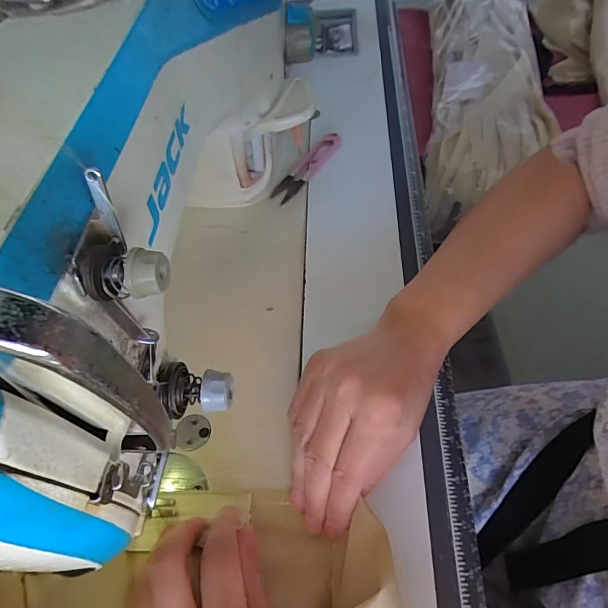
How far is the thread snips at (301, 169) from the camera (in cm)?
43.3
